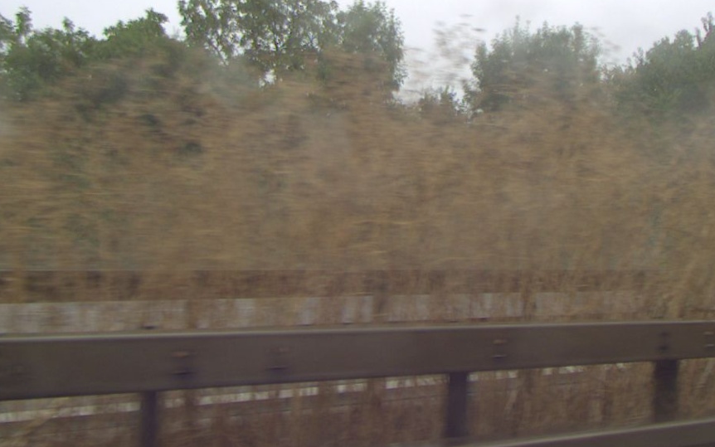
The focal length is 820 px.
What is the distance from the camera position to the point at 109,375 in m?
2.55

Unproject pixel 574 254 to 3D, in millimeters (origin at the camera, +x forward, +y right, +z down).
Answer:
(4147, 1103, 151)

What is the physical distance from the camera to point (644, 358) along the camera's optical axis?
448 cm

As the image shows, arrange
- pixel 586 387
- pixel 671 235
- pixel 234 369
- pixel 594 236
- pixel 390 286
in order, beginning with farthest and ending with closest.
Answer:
pixel 671 235, pixel 586 387, pixel 594 236, pixel 390 286, pixel 234 369

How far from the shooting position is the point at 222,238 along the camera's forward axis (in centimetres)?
334

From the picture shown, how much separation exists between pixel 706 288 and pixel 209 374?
3319 mm

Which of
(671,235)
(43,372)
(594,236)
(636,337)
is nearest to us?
(43,372)

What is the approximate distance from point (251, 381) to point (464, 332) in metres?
0.90

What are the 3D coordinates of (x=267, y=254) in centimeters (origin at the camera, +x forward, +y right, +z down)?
(335, -37, 12)

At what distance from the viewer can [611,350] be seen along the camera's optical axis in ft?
13.0

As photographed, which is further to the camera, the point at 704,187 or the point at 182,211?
the point at 704,187

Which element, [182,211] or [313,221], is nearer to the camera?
[313,221]

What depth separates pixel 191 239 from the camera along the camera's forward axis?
10.6 ft

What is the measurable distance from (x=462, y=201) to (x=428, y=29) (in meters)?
0.88

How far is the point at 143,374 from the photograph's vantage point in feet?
8.79

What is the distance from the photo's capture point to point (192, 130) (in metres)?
4.47

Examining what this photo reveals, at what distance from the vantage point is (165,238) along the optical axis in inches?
138

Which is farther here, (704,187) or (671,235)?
(671,235)

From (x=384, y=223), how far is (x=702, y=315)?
220 centimetres

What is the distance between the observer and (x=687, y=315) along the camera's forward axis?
4.23 meters

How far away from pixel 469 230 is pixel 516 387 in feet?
2.73

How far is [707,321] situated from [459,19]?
2.04m

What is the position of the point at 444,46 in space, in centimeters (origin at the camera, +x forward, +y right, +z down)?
(412, 44, -86)
